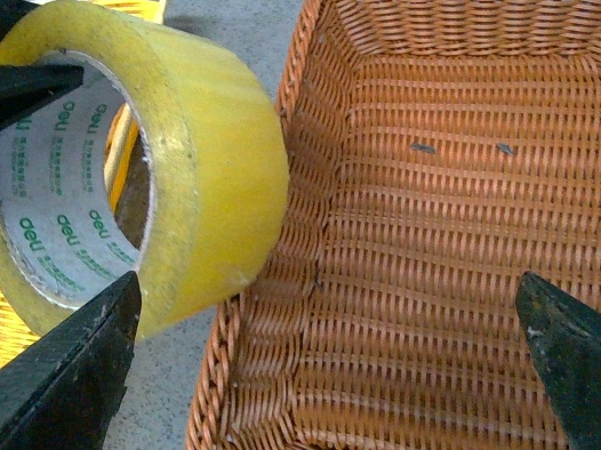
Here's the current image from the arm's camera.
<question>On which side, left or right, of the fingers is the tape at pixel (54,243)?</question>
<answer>left</answer>
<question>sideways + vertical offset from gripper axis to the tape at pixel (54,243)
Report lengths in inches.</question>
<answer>left 3.7 in, down 1.4 in</answer>
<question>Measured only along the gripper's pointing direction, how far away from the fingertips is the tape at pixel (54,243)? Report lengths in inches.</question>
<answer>roughly 2.4 in</answer>
